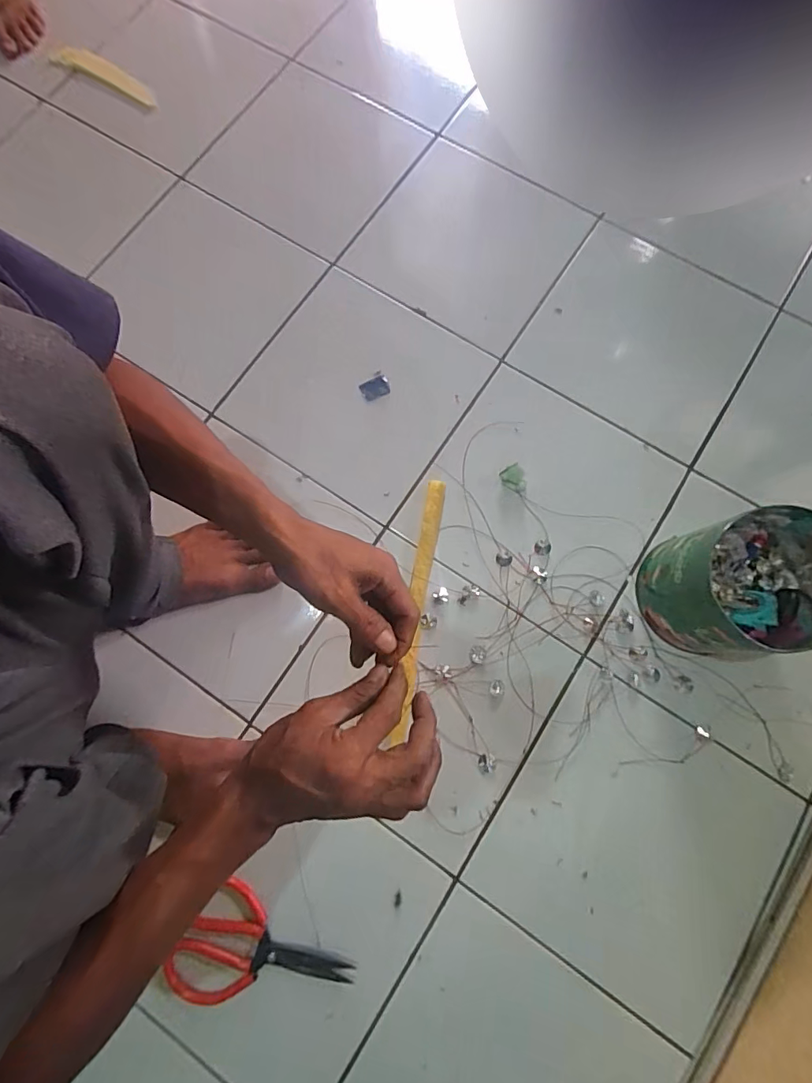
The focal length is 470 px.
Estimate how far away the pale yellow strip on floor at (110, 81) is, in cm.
76.8
